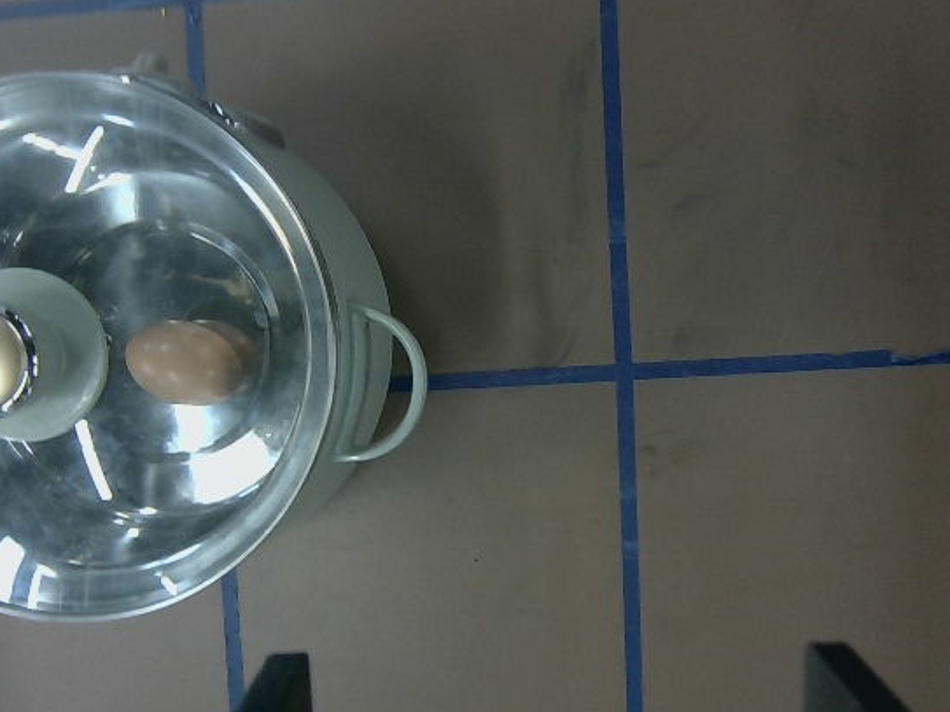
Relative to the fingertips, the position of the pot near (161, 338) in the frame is higher.
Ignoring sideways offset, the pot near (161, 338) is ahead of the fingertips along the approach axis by 9.5 inches.
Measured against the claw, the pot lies left.
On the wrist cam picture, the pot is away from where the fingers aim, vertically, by 2.0 inches up.
